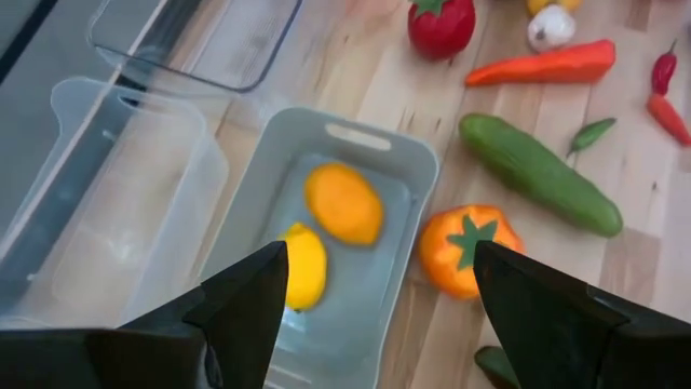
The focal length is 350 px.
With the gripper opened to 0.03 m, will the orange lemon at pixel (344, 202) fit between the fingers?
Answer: No.
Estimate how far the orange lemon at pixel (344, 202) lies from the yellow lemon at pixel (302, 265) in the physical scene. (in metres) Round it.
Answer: 0.06 m.
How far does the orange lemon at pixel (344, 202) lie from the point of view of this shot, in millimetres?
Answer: 279 mm.
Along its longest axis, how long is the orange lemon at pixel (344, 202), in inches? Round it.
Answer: 3 in.
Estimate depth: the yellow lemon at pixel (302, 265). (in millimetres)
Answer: 276 mm.
